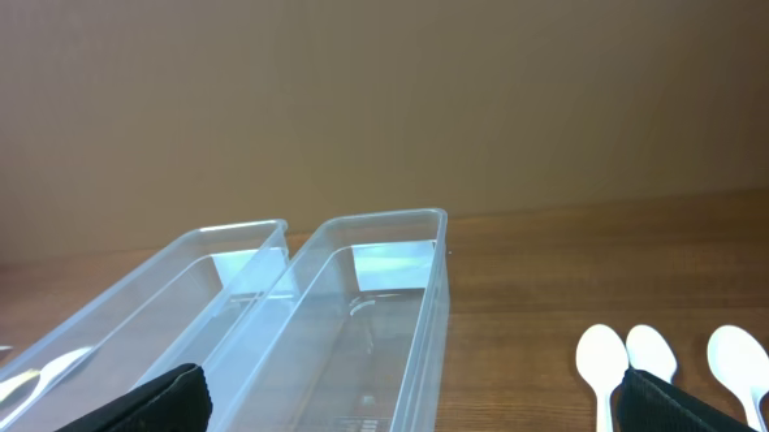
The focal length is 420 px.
Q: Do we move right or left to line up with the white spoon at x=738, y=358?
A: right
Q: The white spoon at x=738, y=358 is how far from the camera, in centimetres?
A: 30.2cm
